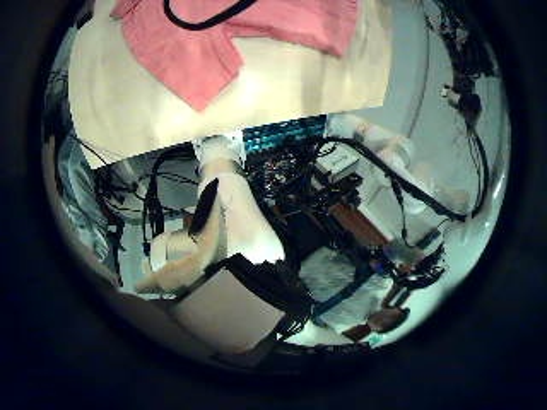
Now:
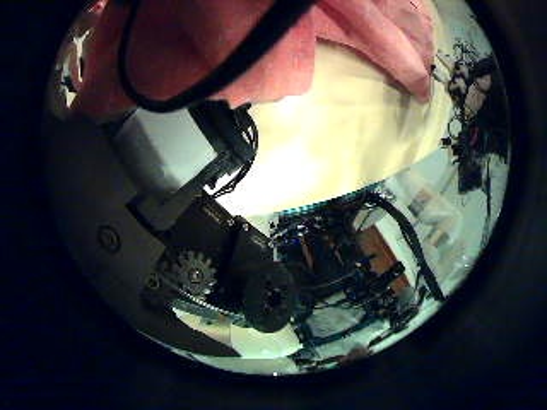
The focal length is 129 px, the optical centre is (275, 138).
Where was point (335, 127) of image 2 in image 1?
[271, 62]
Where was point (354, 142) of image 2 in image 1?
[286, 74]
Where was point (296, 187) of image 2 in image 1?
[252, 103]
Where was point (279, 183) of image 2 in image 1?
[240, 98]
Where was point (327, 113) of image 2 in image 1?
[265, 53]
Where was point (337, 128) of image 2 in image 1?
[272, 63]
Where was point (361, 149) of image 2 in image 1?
[293, 80]
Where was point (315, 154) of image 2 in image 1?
[261, 78]
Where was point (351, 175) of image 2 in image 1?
[290, 100]
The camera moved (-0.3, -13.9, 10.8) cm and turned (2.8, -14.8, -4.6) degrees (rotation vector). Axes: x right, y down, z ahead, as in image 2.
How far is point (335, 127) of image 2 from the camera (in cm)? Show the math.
Match in image 1: (271, 62)
Lens distortion: too large to triangulate
Depth: about 15.1 cm
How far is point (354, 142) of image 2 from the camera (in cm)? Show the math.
Match in image 1: (286, 74)
Lens distortion: too large to triangulate
Depth: about 16.8 cm
